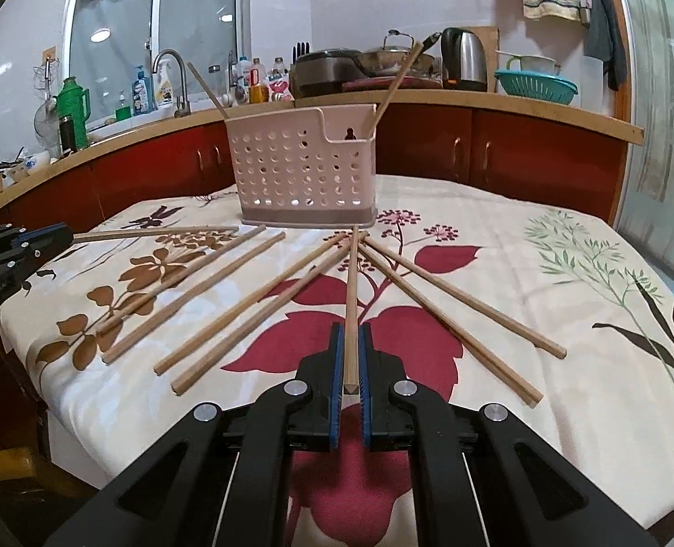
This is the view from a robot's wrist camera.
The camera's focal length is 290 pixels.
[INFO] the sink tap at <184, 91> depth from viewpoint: 100.6 cm
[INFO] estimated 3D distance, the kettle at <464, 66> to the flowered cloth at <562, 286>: 75.0 cm
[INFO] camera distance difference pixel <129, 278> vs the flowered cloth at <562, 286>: 6.9 cm
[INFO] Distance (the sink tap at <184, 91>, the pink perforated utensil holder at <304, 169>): 120.1 cm
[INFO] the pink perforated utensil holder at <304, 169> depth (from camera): 31.9 cm
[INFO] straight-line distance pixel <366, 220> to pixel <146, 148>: 78.1 cm
